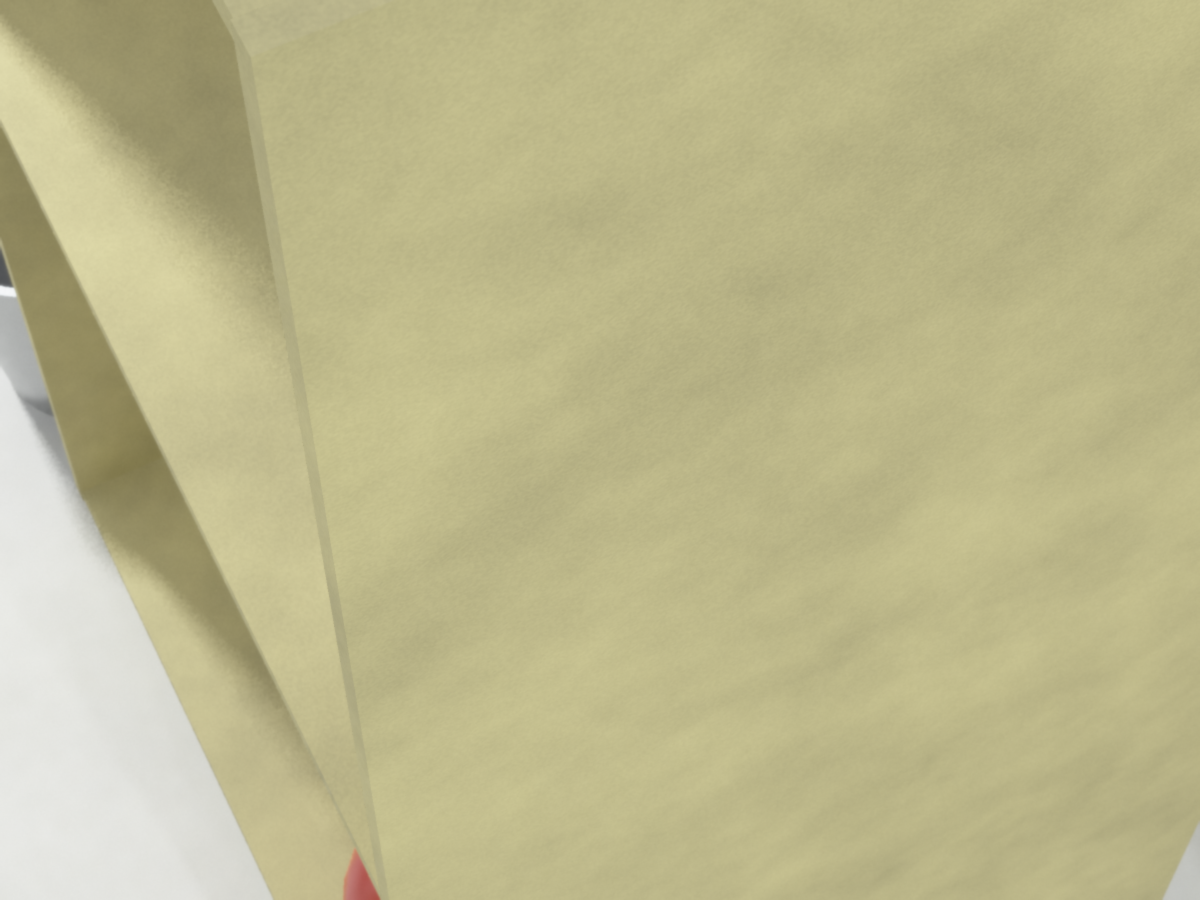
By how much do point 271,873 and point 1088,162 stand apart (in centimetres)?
55.7

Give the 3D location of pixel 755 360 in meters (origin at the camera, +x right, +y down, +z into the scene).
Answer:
(0.026, -0.015, 0.523)

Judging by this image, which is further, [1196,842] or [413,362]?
[1196,842]

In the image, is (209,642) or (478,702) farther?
(209,642)

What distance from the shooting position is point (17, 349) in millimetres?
1042

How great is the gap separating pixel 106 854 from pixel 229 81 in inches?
13.48

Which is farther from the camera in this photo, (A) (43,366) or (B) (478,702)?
(A) (43,366)

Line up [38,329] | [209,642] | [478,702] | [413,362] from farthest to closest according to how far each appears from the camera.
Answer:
[209,642] → [38,329] → [478,702] → [413,362]

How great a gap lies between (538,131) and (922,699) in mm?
306

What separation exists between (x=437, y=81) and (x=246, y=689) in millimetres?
651

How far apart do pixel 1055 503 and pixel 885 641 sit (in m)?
0.05

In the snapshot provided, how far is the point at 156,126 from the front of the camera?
30.13 inches

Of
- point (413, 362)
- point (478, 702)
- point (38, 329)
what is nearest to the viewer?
point (413, 362)

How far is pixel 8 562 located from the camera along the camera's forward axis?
3.510 ft

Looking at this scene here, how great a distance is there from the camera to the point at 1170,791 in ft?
2.87

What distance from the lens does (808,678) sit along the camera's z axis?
2.170ft

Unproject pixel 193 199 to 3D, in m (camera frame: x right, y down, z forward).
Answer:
(-0.100, -0.062, 0.755)

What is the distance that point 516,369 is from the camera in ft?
1.59

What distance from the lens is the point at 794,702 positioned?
670 mm

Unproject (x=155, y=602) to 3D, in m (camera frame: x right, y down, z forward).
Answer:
(-0.153, 0.052, 1.055)

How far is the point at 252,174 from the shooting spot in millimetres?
758

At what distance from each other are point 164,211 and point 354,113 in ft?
1.17

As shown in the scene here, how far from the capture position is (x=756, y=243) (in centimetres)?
48.8
